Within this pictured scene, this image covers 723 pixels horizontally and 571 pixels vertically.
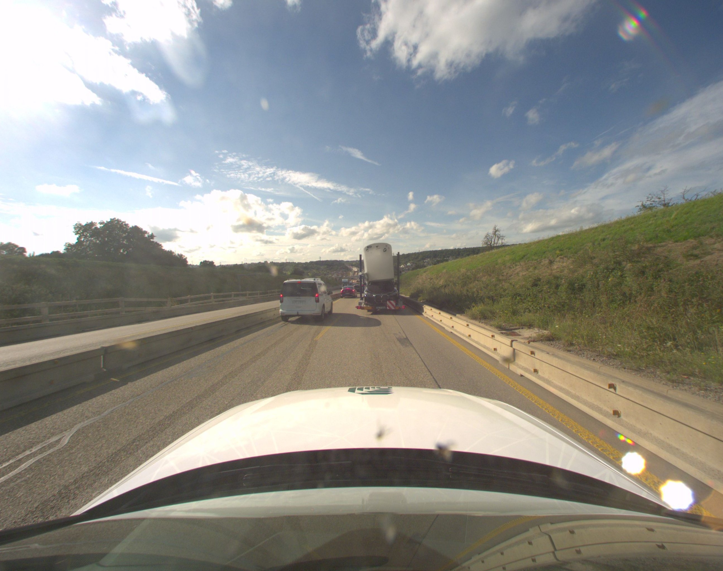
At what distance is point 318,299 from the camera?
11.0 meters

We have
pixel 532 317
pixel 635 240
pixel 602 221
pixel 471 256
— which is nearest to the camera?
pixel 532 317

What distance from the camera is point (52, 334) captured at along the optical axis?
9857 millimetres

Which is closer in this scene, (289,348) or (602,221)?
(289,348)

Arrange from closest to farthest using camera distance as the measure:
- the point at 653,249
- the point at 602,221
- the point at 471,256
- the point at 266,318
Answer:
1. the point at 266,318
2. the point at 653,249
3. the point at 602,221
4. the point at 471,256

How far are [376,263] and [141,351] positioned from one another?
1054 cm

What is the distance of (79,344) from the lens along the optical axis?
7585 mm

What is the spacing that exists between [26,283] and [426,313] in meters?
55.0

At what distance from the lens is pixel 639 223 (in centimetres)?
1749

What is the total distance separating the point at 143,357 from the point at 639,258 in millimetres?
18580

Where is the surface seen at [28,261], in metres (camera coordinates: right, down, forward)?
(-52.41, -3.48, 41.99)

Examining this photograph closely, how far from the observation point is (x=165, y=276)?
218ft

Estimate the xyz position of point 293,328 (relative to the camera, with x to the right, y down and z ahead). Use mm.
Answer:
(-2658, 1594, 9833)

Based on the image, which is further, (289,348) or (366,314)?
(366,314)

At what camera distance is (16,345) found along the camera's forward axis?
8266mm

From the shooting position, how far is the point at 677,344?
4796 millimetres

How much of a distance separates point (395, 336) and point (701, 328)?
20.3 feet

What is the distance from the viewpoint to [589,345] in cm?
555

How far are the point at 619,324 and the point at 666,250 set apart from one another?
33.2 ft

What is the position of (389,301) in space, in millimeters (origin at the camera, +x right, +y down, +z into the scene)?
(1167, 897, 13771)

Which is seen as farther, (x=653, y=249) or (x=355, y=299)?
(x=355, y=299)

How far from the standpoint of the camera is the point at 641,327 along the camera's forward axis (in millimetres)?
5112

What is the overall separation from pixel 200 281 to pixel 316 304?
266ft
